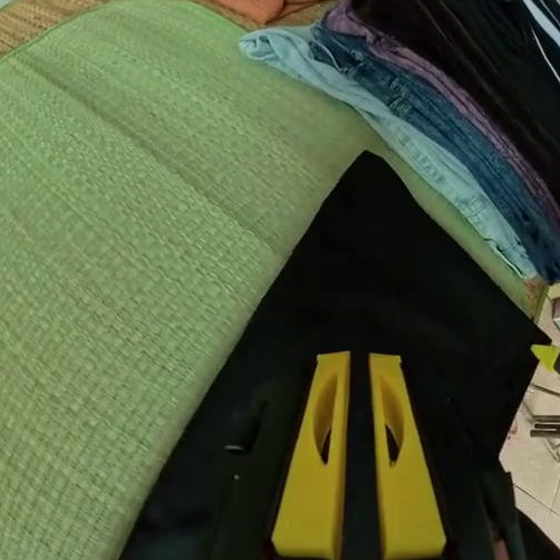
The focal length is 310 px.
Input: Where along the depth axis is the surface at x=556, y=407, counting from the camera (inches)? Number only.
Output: 62.9
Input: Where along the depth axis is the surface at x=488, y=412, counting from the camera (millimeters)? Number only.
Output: 352
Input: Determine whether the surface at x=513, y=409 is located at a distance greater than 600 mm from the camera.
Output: No
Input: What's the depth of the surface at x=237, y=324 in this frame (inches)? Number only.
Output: 13.4
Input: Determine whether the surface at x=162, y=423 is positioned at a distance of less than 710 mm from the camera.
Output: Yes
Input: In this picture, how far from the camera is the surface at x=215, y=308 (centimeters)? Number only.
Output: 34.0
